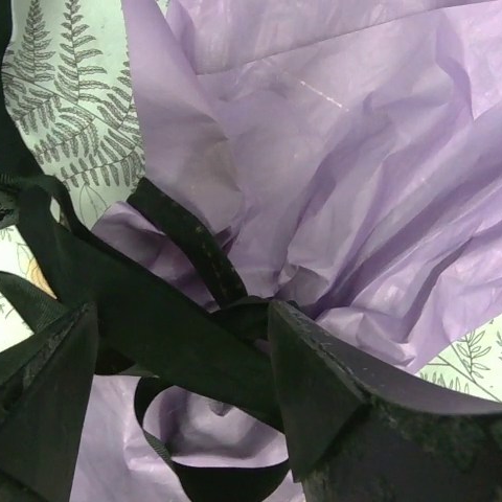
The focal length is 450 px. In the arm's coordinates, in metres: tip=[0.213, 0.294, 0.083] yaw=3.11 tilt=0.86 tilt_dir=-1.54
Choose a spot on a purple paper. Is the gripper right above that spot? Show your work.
Purple paper: pixel (384, 143)
Spot straight below the gripper: (182, 310)
Error right in the picture ~ 0.075 m
Error up in the picture ~ 0.059 m
Picture right, in the arm's axes = (cos(yaw), sin(yaw)) = (cos(3.11), sin(3.11)) = (-1.000, 0.032)
Picture up, in the arm's axes = (-sin(yaw), cos(yaw)) = (-0.032, -1.000)
Move = error right * picture right + error up * picture up = 0.075 * (-1.000, 0.032) + 0.059 * (-0.032, -1.000) = (-0.077, -0.057) m
New position = tip + move = (0.213, 0.294) + (-0.077, -0.057) = (0.136, 0.237) m
Distance to move = sqrt((-0.077)**2 + (-0.057)**2) = 0.096 m
Lined up (within 0.02 m)? 0.096 >= 0.02, so no
